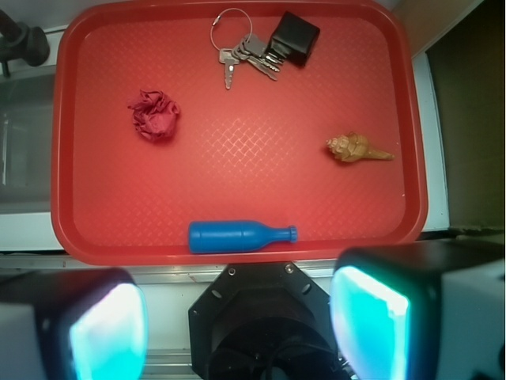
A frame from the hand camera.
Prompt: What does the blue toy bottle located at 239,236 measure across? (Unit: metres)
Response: 0.030 metres

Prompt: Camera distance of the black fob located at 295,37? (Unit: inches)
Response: 11.1 inches

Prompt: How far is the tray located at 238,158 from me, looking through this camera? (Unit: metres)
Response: 0.290 metres

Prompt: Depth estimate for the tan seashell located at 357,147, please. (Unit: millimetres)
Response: 278 millimetres

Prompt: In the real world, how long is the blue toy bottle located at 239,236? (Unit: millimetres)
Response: 108 millimetres

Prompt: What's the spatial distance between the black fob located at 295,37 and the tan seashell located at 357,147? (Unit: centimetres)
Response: 13.9 centimetres

